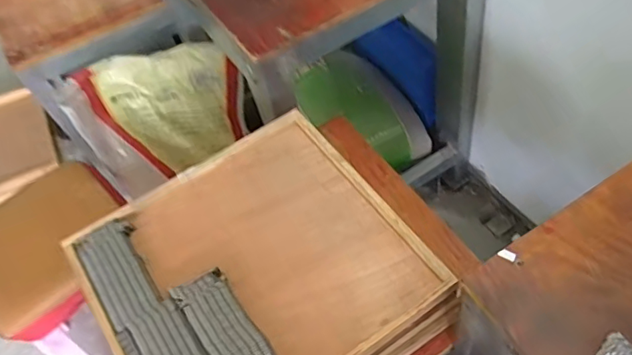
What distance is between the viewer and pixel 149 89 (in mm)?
1248

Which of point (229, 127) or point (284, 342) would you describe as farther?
point (229, 127)

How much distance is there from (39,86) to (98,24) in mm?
206

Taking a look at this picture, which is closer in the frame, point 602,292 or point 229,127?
point 602,292

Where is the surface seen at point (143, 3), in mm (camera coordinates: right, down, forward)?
(-420, -431, 1443)

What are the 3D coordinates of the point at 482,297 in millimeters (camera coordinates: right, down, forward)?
(184, 132, 552)

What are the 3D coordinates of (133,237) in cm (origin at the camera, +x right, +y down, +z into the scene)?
(-25.7, 9.1, 80.5)

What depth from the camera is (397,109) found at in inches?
56.38

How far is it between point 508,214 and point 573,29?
0.663m

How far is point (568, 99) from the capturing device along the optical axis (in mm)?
1005

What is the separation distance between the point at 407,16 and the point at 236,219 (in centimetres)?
83.4

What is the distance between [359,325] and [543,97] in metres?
0.683

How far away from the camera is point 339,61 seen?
4.863 ft

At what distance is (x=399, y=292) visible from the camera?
686 millimetres

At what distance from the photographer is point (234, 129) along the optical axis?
1400mm

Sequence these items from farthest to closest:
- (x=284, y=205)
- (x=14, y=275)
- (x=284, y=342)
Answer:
(x=14, y=275) > (x=284, y=205) > (x=284, y=342)

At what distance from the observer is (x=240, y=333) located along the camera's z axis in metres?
0.677

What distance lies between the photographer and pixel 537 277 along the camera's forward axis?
1.821 feet

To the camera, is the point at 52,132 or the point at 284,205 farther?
the point at 52,132

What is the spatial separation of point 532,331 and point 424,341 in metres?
0.230

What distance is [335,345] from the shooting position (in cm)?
66.1

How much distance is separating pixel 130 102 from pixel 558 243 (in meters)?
0.994

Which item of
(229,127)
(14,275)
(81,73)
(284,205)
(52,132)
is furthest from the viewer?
(52,132)
